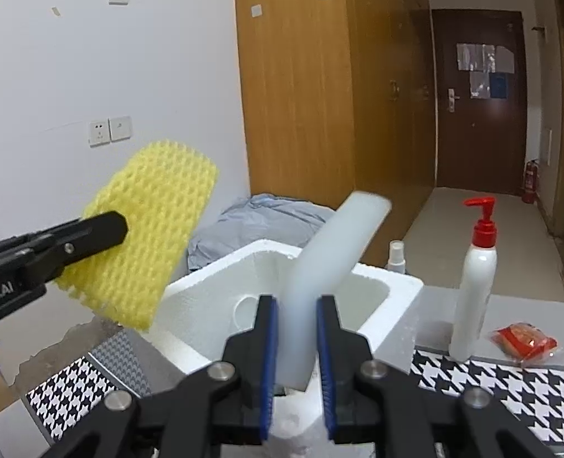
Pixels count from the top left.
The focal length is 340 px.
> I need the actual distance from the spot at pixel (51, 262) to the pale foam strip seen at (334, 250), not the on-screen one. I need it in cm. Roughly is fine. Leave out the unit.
12
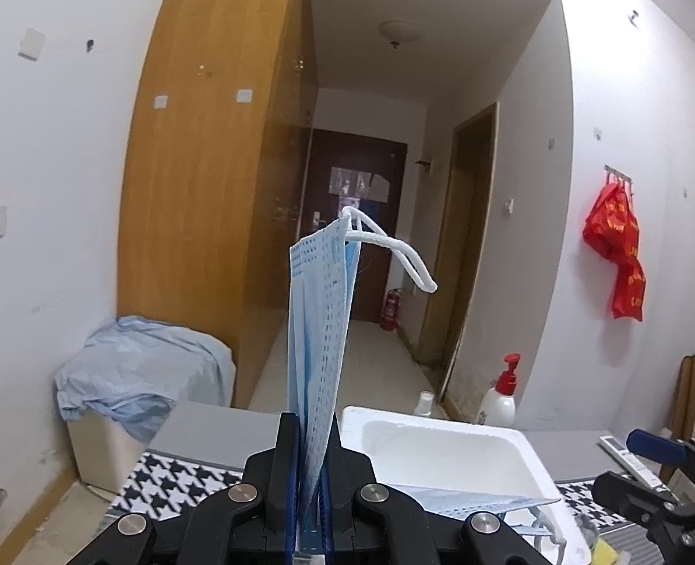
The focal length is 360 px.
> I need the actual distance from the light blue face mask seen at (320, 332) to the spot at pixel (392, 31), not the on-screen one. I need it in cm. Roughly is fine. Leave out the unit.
279
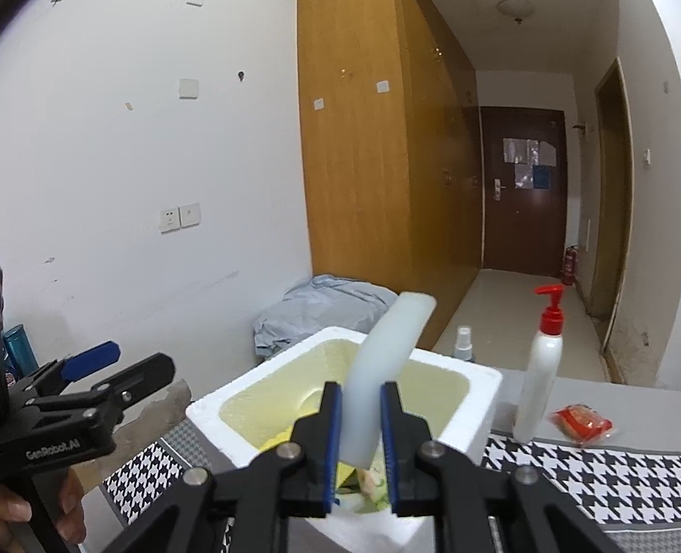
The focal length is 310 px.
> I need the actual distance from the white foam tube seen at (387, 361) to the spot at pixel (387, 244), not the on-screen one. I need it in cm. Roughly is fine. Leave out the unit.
137
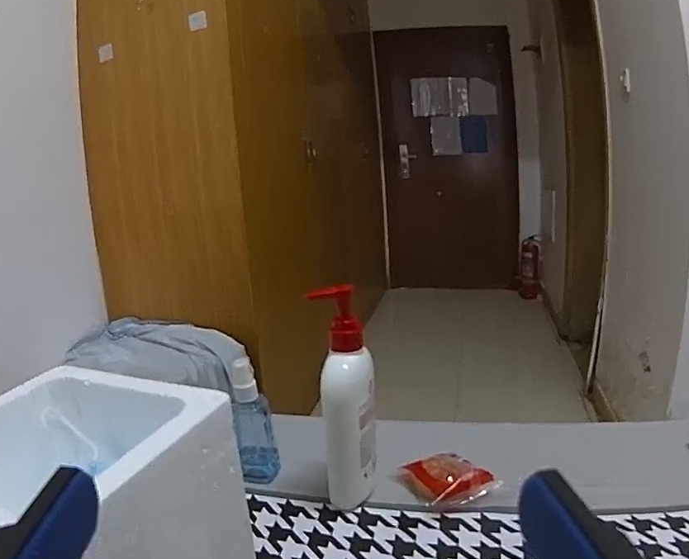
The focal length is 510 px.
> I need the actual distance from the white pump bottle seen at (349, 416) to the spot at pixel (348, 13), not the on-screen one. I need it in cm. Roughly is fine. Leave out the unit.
307
